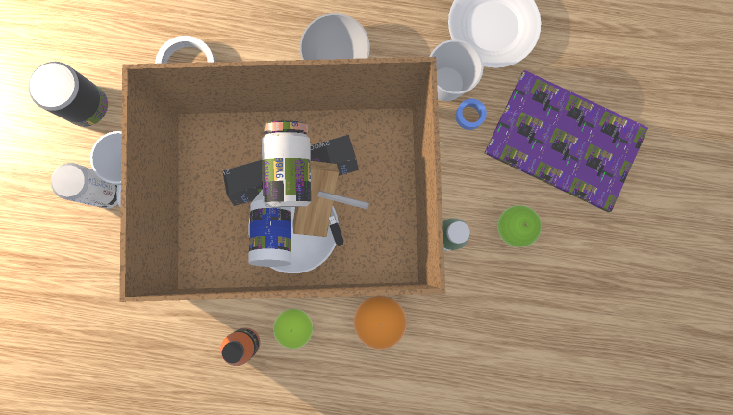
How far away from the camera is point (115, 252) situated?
2.981ft

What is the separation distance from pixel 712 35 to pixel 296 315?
2.735 feet

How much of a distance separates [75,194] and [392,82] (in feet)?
1.55

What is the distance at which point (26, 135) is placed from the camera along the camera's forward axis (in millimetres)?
923

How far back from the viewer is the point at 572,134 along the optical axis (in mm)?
938

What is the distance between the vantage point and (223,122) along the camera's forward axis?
0.93m

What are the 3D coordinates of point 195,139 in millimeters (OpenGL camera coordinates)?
(-281, 113, -928)

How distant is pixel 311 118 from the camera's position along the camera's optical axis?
3.074ft

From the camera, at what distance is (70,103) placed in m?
0.82

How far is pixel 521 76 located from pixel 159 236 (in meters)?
0.63

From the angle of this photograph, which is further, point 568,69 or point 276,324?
point 568,69

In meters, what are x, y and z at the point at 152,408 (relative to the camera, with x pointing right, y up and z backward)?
(-0.338, -0.318, -0.887)

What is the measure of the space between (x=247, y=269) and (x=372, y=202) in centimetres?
22.9

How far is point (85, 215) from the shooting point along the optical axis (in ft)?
3.00

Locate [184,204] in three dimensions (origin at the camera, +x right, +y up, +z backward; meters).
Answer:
(-0.297, 0.005, -0.917)

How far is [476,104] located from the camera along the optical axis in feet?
3.06

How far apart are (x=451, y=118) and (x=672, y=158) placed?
0.37 metres

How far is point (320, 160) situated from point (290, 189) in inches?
5.11

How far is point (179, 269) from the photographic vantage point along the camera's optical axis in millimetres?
906
